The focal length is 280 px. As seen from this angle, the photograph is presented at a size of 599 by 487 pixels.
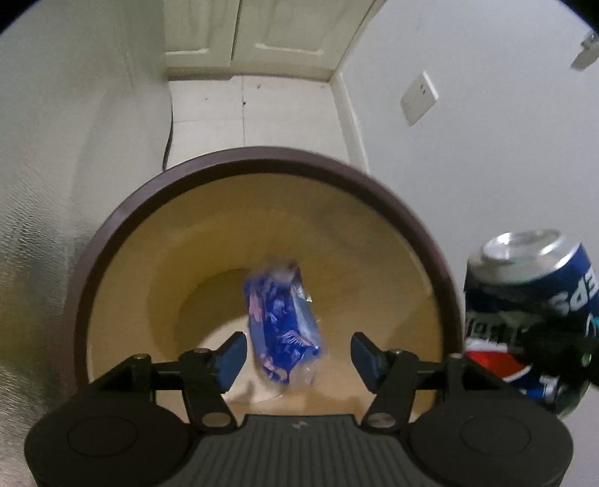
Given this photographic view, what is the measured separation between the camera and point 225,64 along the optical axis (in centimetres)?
64.8

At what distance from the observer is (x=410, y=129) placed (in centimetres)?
51.0

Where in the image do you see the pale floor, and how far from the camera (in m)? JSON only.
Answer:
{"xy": [255, 109], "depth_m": 0.715}

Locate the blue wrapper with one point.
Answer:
[281, 322]

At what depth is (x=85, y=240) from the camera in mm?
249

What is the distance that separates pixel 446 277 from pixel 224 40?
32.03 inches

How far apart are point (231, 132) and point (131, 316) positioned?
2.212 ft

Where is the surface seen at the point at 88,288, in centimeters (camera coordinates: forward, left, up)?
(11.0, 10.5, -0.8)

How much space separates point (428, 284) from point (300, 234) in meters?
0.110

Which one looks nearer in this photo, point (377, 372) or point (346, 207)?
point (377, 372)

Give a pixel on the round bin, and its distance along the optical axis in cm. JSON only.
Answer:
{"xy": [124, 221], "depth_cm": 11.7}

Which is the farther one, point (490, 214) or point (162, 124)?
point (162, 124)

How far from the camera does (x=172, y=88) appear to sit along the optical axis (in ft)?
2.144

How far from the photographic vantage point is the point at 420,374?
0.090 metres

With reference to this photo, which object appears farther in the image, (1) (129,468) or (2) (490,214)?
(2) (490,214)

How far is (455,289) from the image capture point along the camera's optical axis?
0.169 m

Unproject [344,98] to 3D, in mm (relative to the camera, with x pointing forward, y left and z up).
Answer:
(734, -143, 541)

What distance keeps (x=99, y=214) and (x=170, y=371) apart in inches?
11.97

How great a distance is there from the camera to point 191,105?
665mm

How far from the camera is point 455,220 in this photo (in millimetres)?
439
